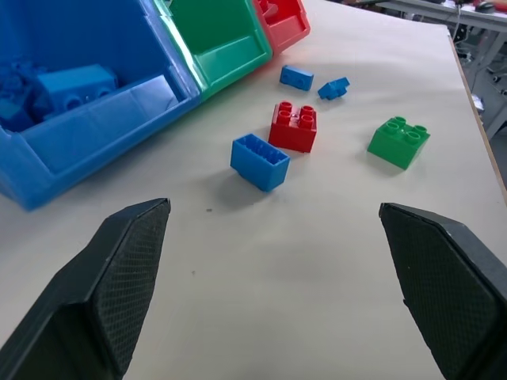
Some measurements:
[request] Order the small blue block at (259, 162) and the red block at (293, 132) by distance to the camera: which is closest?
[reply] the small blue block
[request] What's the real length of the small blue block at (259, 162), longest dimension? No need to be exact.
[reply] 4cm
